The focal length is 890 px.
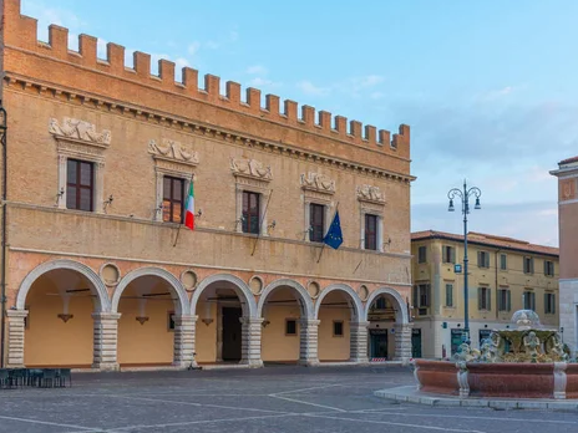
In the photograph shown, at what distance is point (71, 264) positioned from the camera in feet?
98.5

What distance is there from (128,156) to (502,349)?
16.7 meters

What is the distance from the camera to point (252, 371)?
111 feet

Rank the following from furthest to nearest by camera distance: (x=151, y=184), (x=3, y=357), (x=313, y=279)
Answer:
(x=313, y=279)
(x=151, y=184)
(x=3, y=357)

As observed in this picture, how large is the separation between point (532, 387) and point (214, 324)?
2362 cm

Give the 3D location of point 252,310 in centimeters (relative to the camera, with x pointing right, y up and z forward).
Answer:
(-148, -380, 3613)

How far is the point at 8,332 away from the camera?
28.0 m

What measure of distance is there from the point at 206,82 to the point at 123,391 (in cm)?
1707

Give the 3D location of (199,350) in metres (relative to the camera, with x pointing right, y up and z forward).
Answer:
(-3.81, -5.73, 38.28)

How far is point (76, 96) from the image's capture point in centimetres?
3070

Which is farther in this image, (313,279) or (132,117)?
(313,279)

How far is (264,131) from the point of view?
37.5 metres

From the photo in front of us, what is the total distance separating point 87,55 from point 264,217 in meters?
9.86

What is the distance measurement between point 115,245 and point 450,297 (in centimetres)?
2806

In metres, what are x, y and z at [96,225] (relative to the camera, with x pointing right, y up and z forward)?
(-6.62, -0.32, 30.86)

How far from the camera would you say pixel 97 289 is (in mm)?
30713

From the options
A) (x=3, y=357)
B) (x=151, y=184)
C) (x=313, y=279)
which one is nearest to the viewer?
(x=3, y=357)

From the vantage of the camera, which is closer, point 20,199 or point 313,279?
point 20,199

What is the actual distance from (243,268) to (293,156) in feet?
19.0

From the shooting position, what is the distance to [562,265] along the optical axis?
4626cm

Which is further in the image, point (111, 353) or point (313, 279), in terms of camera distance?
point (313, 279)

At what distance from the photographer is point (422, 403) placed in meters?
17.9

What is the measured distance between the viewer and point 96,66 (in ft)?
104
